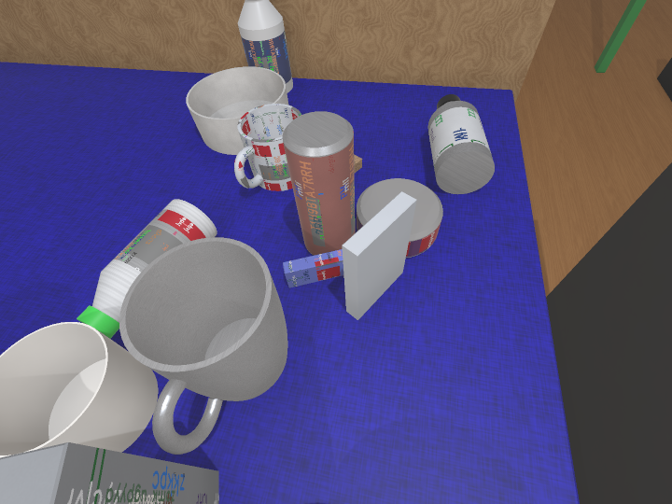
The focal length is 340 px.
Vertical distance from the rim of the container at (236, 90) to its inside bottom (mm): 48
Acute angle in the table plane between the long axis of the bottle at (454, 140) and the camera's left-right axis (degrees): 86
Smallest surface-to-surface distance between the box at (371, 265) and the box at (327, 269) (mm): 18
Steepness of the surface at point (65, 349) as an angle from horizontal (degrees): 89
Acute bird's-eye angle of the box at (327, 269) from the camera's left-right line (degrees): 13
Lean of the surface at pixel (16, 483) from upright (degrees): 90
